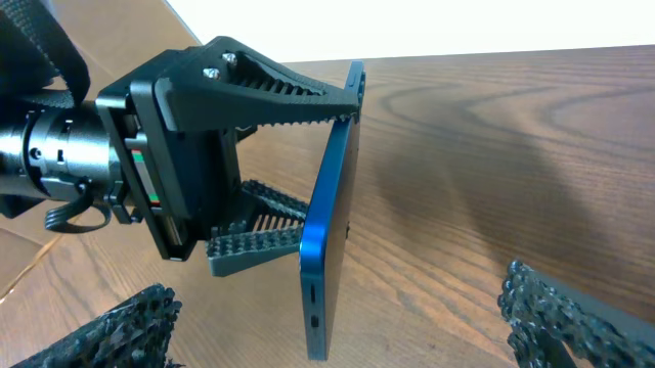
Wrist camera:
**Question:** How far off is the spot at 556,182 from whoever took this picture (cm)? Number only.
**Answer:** 29.8

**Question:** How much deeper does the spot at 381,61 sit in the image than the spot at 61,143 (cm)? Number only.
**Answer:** 39.2

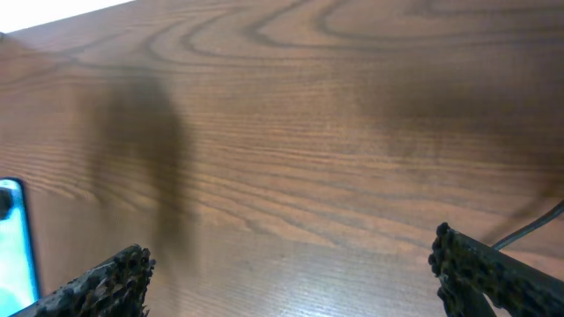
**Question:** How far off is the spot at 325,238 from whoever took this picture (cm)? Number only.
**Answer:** 27.1

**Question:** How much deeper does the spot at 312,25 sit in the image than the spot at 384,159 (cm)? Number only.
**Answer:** 6.8

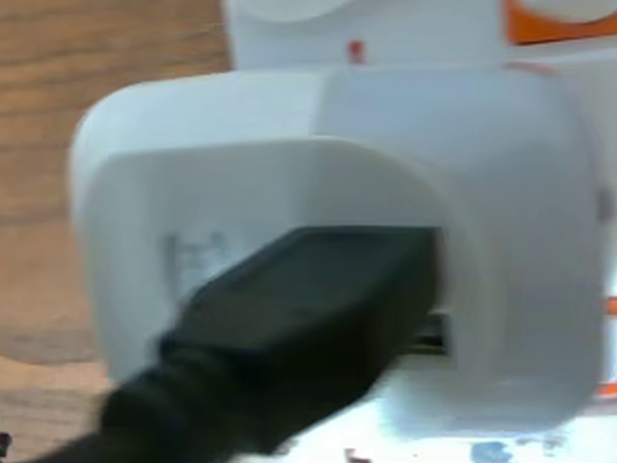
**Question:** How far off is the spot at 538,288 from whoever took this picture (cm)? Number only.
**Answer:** 7.0

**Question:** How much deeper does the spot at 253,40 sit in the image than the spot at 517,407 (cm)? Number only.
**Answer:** 2.7

